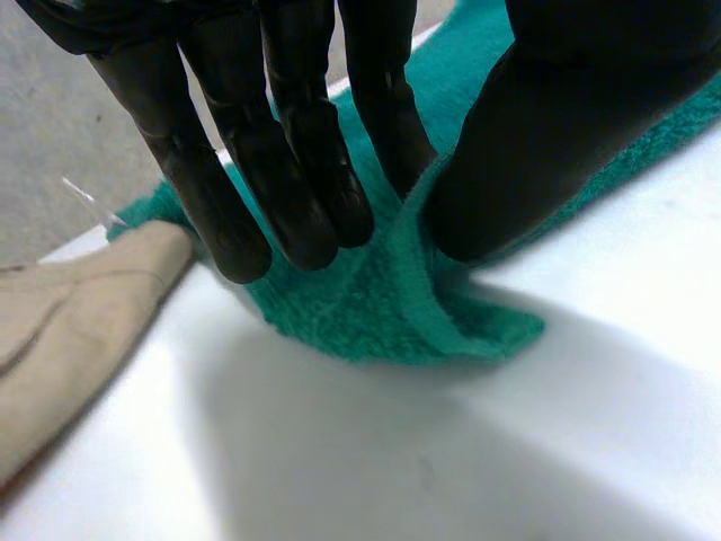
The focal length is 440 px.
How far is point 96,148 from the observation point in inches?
20.61

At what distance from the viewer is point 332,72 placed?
2.179ft

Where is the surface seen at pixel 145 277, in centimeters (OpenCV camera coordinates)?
(-10.4, 0.2, 21.2)

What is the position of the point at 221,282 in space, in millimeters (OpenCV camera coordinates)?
(-69, 4, 217)

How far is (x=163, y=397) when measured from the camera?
0.544 feet

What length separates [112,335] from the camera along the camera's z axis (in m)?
0.189

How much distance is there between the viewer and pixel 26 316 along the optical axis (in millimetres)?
199

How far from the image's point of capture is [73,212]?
0.526 m

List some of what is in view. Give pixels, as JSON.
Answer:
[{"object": "green towel", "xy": [393, 303]}]

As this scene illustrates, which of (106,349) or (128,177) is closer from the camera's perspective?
(106,349)

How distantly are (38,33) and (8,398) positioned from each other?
48.8cm

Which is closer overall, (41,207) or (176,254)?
(176,254)

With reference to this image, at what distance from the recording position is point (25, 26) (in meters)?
0.465

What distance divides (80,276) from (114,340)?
0.053m

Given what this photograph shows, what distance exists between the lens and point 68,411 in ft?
0.539

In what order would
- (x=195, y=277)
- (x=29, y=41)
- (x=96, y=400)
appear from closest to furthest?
1. (x=96, y=400)
2. (x=195, y=277)
3. (x=29, y=41)

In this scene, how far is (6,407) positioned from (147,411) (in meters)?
0.049

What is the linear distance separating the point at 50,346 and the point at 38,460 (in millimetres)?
45
